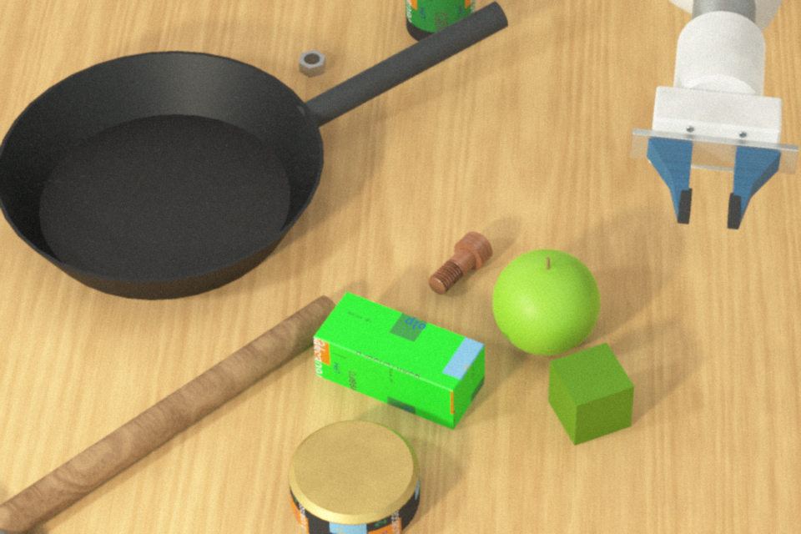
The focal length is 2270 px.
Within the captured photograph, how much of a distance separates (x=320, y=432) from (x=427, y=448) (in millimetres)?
79

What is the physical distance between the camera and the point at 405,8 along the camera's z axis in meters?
1.797

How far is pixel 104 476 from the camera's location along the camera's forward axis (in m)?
1.494

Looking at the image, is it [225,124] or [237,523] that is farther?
[225,124]

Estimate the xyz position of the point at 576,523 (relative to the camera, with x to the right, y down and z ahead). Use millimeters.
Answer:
(115, 167, 1477)

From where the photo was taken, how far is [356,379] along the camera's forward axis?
5.072ft

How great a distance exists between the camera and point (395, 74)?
169.7 centimetres

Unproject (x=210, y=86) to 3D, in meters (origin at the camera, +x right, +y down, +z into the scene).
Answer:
(-0.145, -0.138, 1.733)

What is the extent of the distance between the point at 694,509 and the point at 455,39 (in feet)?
1.394

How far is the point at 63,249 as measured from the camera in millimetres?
1649

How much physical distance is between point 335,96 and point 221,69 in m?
0.098

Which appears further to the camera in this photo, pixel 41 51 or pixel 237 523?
pixel 41 51

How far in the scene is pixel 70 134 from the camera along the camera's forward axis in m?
1.718

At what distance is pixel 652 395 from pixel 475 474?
139 mm

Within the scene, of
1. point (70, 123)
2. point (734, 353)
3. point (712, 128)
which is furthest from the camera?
point (70, 123)

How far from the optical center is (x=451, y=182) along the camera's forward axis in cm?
169.3

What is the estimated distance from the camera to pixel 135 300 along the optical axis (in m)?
1.619
